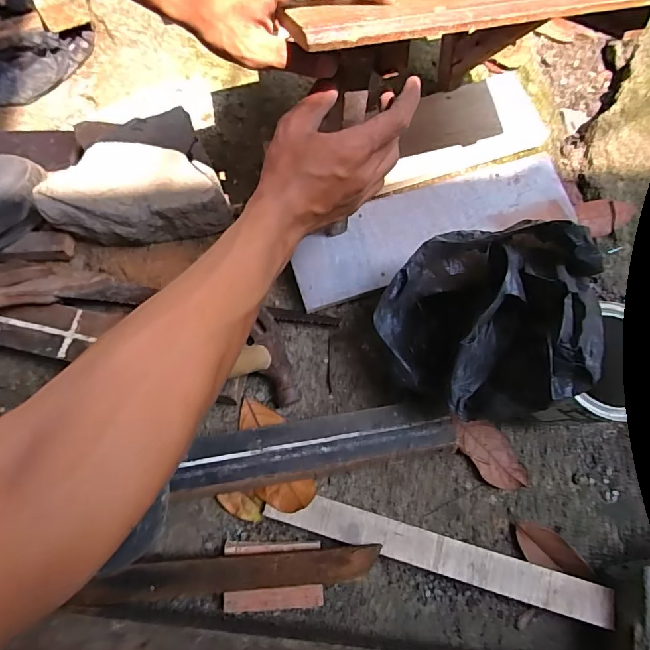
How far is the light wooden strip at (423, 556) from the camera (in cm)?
46.0
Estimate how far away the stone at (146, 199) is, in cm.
54.3
